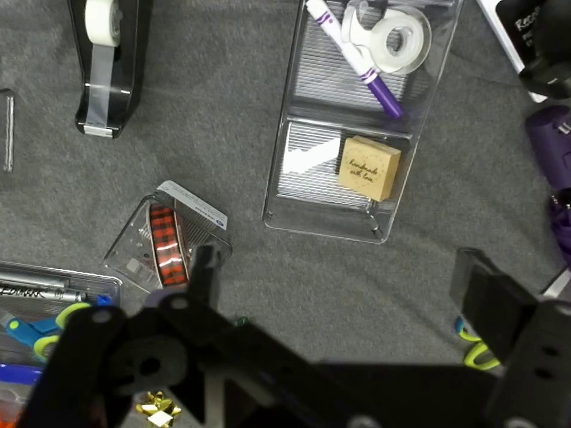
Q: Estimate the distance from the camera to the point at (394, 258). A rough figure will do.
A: About 523 mm.
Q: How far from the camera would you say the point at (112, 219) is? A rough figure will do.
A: About 498 mm.
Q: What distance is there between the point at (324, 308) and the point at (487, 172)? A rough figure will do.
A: About 244 mm.
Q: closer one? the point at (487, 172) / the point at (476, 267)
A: The point at (476, 267).
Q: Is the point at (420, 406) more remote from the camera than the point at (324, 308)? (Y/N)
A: N.
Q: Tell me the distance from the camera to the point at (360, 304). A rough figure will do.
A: About 551 mm.
